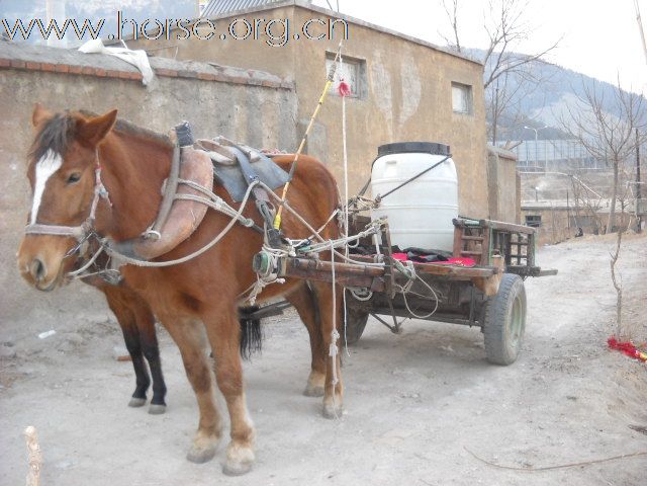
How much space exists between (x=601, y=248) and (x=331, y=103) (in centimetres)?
849

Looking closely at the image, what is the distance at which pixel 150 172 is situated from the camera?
10.2 ft

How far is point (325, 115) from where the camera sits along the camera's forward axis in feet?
26.7

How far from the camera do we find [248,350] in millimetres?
4480

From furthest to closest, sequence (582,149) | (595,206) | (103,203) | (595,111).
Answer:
1. (582,149)
2. (595,206)
3. (595,111)
4. (103,203)

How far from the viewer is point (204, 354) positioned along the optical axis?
343 cm

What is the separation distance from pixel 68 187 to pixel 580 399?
3438 millimetres

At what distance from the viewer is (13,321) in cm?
550

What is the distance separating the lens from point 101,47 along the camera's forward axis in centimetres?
629

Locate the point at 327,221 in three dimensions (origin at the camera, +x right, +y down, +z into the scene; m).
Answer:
(0.02, -0.14, 4.15)

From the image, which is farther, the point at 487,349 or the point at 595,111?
the point at 595,111

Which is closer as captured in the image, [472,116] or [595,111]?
[472,116]

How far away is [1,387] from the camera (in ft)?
15.3

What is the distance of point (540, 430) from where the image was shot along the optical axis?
3.71 meters

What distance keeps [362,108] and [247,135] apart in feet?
7.60

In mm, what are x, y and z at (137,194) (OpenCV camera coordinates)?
(-885, -229, 2984)

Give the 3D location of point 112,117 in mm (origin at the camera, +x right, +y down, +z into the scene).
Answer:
(-896, -531, 2660)

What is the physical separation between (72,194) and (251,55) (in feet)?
19.1

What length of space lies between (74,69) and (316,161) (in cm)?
294

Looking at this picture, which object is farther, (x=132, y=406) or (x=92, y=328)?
(x=92, y=328)

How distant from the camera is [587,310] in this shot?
7.45 meters

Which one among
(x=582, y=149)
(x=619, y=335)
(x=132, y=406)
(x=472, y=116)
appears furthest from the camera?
(x=582, y=149)

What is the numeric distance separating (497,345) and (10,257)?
420 cm
